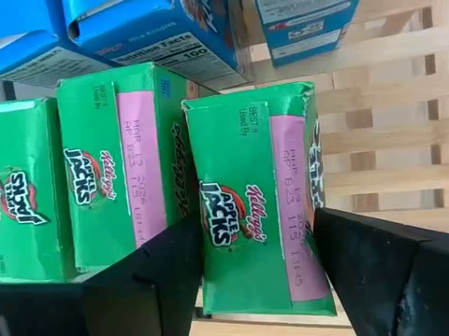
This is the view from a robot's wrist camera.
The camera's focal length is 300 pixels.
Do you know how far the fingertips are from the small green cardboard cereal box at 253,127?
4 centimetres
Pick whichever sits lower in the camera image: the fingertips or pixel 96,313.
pixel 96,313
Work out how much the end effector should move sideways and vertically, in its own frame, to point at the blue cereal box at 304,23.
right 2 centimetres, up 7 centimetres
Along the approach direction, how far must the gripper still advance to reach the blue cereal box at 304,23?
5 centimetres
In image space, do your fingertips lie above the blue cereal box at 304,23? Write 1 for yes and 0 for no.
0
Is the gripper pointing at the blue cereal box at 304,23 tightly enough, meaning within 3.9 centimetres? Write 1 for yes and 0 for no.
0
